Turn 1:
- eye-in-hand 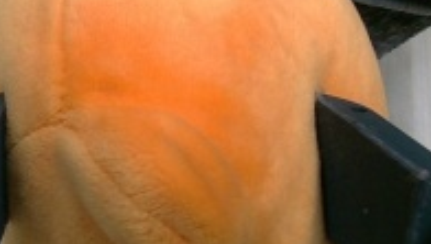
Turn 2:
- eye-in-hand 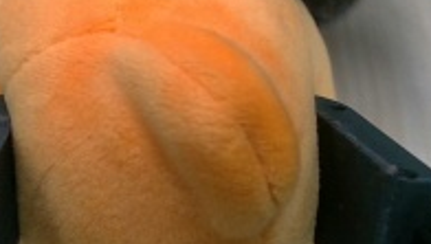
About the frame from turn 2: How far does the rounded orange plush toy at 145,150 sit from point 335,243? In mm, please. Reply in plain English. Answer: I get 38 millimetres.
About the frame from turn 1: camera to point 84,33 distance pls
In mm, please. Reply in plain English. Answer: The camera is 77 millimetres from point 84,33.
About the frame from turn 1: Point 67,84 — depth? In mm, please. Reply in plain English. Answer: I'd say 77 millimetres.
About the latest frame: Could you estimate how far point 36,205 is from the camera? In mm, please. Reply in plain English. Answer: About 77 millimetres.
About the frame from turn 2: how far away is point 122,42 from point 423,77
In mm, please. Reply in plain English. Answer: It comes to 168 millimetres.
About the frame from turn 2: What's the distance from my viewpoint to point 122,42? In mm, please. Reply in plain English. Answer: Estimated at 74 millimetres.
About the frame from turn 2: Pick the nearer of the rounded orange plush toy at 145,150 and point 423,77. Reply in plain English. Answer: Going with the rounded orange plush toy at 145,150.
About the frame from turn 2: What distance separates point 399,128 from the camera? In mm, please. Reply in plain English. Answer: 198 millimetres or so.
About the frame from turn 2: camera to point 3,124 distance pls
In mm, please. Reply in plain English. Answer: It's 77 millimetres away.
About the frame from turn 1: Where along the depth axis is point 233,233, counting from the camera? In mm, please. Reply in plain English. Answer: I'd say 80 millimetres.
